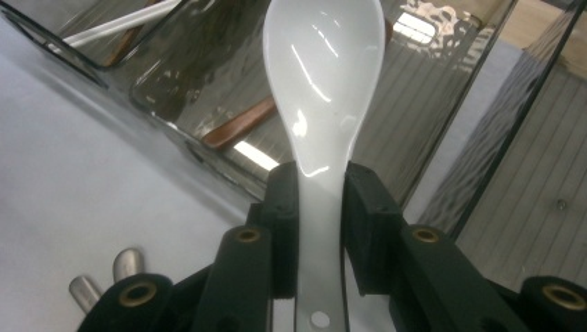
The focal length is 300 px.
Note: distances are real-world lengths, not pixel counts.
**Question:** The spot at (560, 60) to the spot at (576, 104), how far? Tell me briefly.
**Answer:** About 4.3cm, straight-line.

**Question:** Check whether the distance from the camera to the spot at (76, 91) is below 10cm. Return a boolean.
**Answer:** false

**Question:** Is the spot at (92, 291) nearer to the point the photo was taken from than the spot at (537, 21)? Return a boolean.
**Answer:** true

**Question:** Guess how far the spot at (94, 18) is from the lens. Tell me briefly.
**Answer:** Depth: 27.8cm.

**Question:** Tell me if the spot at (576, 104) is beyond 20cm from the camera. Return a boolean.
**Answer:** true

